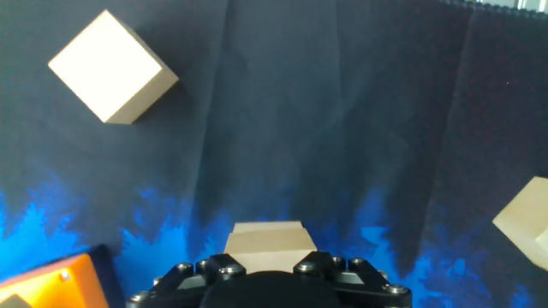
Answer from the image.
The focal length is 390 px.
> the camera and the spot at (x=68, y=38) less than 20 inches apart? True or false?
True
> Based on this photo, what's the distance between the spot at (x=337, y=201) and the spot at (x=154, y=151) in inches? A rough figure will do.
7
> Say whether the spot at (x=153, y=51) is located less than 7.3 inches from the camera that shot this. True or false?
False
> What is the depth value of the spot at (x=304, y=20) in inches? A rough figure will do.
14
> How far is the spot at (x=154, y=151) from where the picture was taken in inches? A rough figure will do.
14
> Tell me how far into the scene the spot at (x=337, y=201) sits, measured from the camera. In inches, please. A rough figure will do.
14
